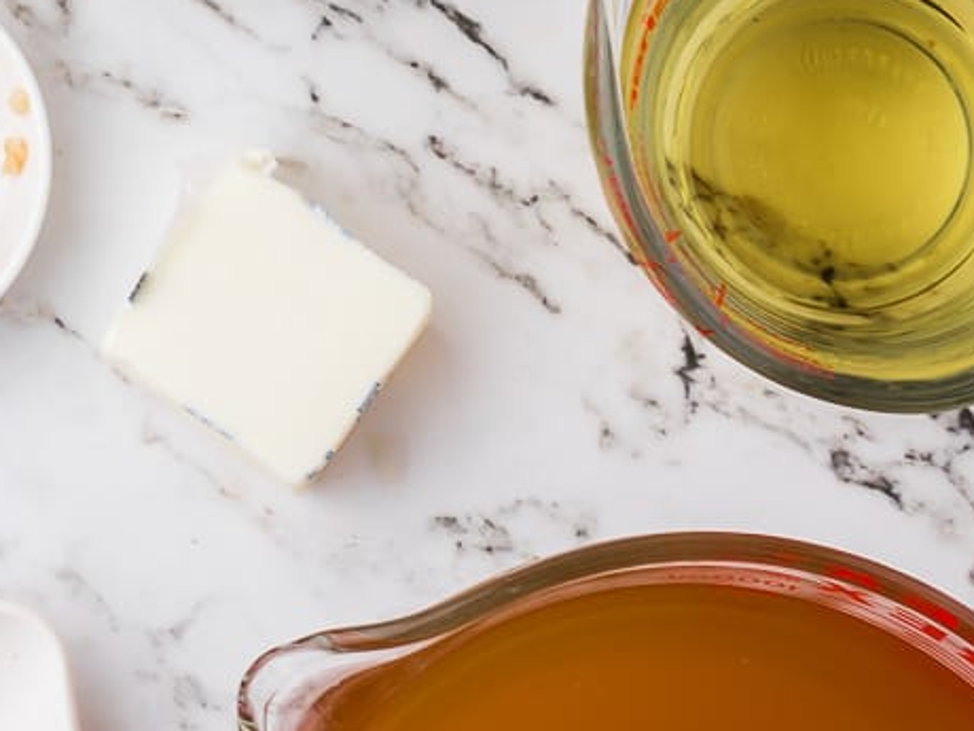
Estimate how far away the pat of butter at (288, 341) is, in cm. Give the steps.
Endpoints: (165, 239), (377, 389)
Physical size ≈ 4.4 cm
Apparent size = √((377 - 165)² + (389 - 239)²) = 260 px
Focal length ≈ 5350 px
Distance from the camera = focal length × physical size / apparent size = 5350 × 4.4 / 260 = 90.5 cm
